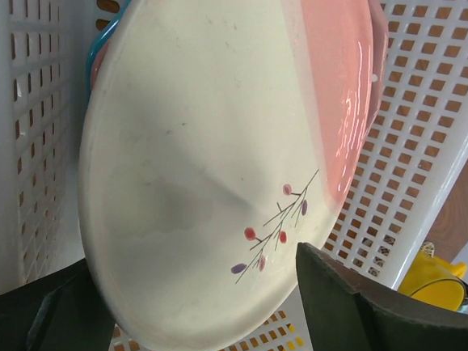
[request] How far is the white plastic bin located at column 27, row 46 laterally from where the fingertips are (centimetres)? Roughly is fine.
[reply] For the white plastic bin located at column 27, row 46: 4 centimetres to the left.
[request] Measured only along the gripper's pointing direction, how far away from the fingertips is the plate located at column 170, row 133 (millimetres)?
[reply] About 12 millimetres.
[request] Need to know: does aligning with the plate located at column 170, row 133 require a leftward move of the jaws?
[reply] Yes.
